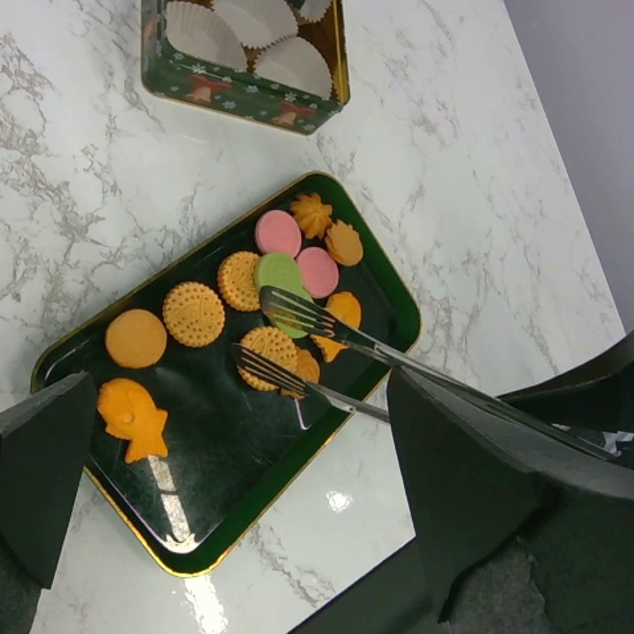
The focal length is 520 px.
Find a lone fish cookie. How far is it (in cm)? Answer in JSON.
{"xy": [131, 411], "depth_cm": 34.0}
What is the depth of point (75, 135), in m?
0.38
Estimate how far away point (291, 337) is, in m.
0.42
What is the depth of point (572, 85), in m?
0.70
